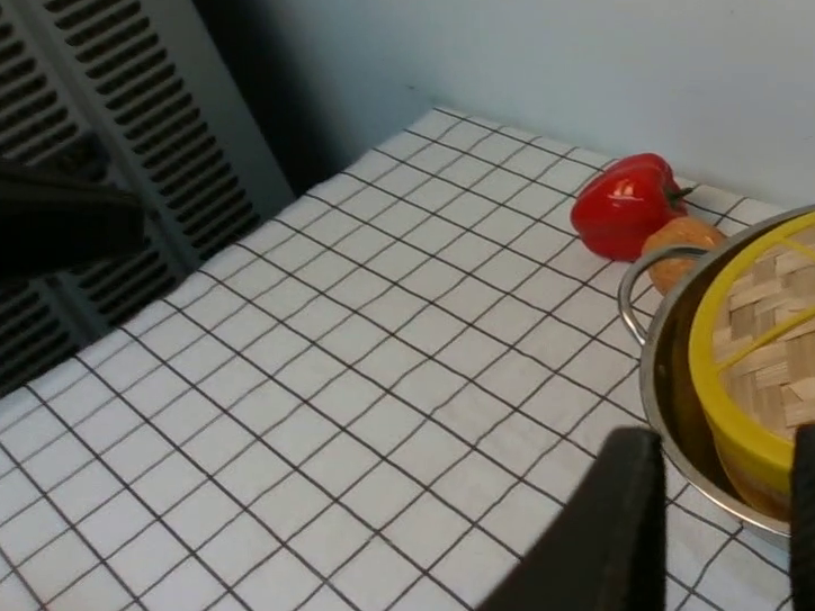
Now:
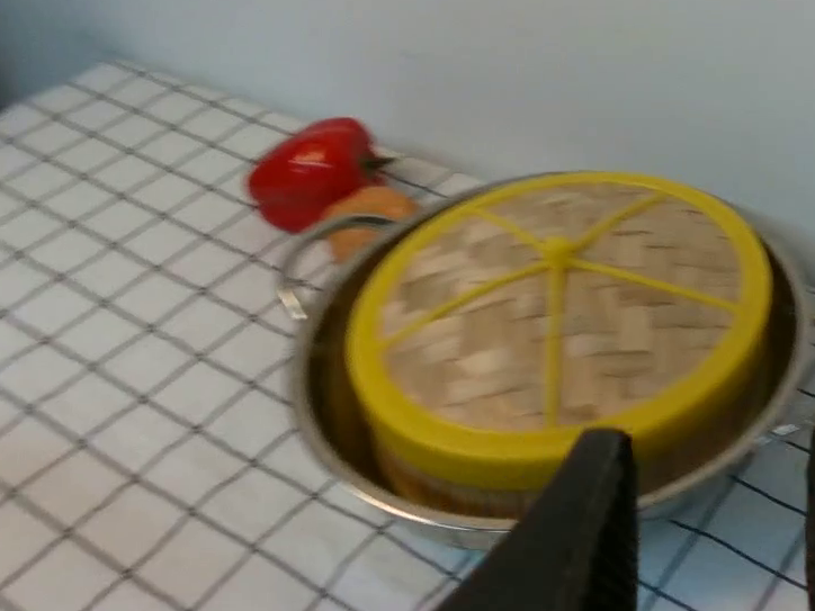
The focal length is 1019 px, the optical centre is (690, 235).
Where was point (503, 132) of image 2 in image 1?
[799, 160]
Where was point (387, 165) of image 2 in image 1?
[688, 195]
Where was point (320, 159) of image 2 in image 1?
[631, 193]
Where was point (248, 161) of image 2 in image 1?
[567, 195]
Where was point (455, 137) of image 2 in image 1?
[752, 166]
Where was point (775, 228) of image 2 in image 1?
out of view
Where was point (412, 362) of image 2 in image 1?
[748, 385]
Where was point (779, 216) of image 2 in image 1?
out of view
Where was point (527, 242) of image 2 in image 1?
out of view
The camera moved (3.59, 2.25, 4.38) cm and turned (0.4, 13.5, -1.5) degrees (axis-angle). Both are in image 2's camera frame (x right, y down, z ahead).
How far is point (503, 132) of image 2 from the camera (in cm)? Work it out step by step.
Same point in image 1: (799, 160)
Lens distortion: small
Corrected for the turn = (799, 160) rotated by (-0.4, -13.5, 1.5) degrees = (560, 167)
Shift in x = 560 − 503 = 57 px
Pixels from centre = 560 − 690 = -130 px
Depth = (focal length × move right − pixels from centre × move ahead) ÷ shift = (1019 × 3.59 − (-130) × 4.38) ÷ 57 = (3658.21 − (-569.4)) ÷ 57 = 4227.61 ÷ 57 = 74.2 cm
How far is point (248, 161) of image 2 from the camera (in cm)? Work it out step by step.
Same point in image 1: (567, 195)
Lens distortion: small
Corrected for the turn = (567, 195) rotated by (-0.4, -13.5, 1.5) degrees = (313, 193)
Shift in x = 313 − 248 = 65 px
Pixels from centre = 313 − 690 = -377 px
Depth = (focal length × move right − pixels from centre × move ahead) ÷ shift = (1019 × 3.59 − (-377) × 4.38) ÷ 65 = (3658.21 − (-1651.26)) ÷ 65 = 5309.47 ÷ 65 = 81.7 cm
